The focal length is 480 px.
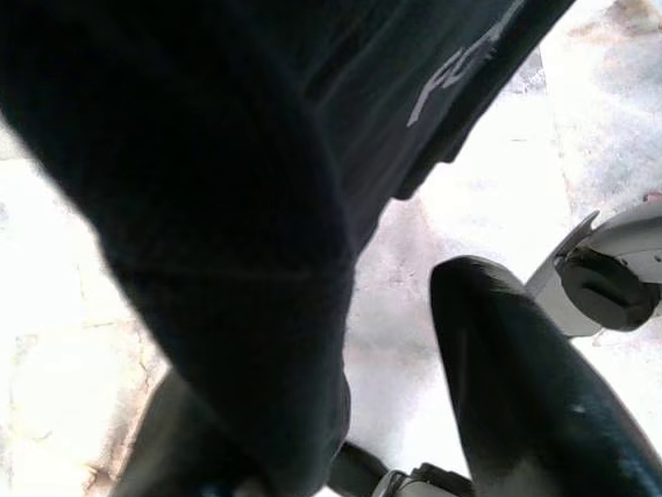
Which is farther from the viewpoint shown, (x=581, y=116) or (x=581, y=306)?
(x=581, y=116)

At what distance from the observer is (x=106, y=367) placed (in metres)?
0.691

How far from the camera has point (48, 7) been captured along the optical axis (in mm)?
44

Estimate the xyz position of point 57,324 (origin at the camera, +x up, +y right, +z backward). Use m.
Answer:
(-0.113, -0.408, -0.702)

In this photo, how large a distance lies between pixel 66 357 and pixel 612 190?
930 mm

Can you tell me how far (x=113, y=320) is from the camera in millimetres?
709

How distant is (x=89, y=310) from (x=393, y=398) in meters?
0.478

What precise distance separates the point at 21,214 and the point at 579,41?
103.2 centimetres

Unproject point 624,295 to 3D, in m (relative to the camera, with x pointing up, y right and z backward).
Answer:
(-0.041, 0.258, -0.416)

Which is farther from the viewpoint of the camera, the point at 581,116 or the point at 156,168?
the point at 581,116

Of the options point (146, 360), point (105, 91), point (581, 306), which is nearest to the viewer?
point (105, 91)

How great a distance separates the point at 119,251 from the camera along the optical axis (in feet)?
0.223

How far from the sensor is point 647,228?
14.94 inches

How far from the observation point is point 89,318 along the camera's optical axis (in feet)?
2.319

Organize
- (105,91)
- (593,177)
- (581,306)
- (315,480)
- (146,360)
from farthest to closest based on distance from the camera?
(593,177) > (146,360) > (581,306) > (315,480) > (105,91)

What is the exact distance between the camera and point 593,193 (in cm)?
82.5

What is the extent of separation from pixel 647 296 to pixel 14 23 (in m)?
0.476

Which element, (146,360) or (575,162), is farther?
(575,162)

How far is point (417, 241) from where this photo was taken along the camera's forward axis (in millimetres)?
778

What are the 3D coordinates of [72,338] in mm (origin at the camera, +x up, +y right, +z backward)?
(-133, -383, -698)

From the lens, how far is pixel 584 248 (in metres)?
0.442

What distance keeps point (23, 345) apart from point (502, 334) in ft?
2.605

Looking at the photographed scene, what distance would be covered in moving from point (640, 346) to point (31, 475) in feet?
3.057
